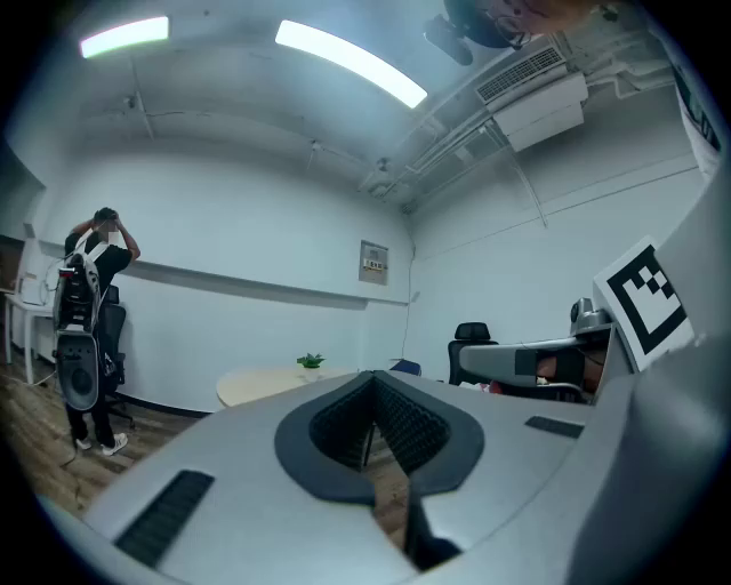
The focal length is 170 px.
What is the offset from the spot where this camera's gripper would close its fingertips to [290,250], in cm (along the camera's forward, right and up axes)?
(155.7, -79.7, 45.2)

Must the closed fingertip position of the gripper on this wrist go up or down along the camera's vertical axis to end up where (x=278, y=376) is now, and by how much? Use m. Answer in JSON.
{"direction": "down", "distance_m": 0.531}

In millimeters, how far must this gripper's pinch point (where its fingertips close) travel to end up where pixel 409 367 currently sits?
1489

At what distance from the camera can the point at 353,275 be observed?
6.666ft

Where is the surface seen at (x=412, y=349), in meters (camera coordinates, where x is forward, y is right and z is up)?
(2.209, 0.613, -0.804)

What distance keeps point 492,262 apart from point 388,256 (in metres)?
1.31

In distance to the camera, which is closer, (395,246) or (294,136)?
(294,136)

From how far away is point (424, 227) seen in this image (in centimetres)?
244.5

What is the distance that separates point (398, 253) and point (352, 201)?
3.180 ft

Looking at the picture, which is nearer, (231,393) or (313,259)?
(231,393)

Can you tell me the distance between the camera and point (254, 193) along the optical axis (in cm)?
149.6

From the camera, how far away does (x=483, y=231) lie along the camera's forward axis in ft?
5.46

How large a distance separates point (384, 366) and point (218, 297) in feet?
6.65

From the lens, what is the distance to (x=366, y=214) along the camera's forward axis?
89.31 inches

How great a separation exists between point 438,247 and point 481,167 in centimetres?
122.5

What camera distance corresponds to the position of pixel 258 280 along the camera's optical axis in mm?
1465

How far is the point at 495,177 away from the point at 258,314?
9.916ft

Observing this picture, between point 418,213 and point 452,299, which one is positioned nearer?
point 452,299

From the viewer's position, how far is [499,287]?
4.796ft

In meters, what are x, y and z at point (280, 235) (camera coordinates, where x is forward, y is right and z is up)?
(1.624, -0.894, 0.552)

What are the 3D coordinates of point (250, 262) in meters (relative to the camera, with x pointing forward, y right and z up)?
(1.442, -1.104, 0.258)

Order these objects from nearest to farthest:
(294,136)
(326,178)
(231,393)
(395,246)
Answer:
(231,393), (294,136), (326,178), (395,246)

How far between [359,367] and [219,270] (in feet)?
6.03

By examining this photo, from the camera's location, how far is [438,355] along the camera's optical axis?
74.53 inches

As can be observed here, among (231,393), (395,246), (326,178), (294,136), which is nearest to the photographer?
(231,393)

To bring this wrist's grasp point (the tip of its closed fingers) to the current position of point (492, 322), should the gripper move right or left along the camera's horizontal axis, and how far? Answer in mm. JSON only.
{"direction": "right", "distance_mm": 1228}

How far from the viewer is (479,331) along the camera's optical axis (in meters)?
1.51
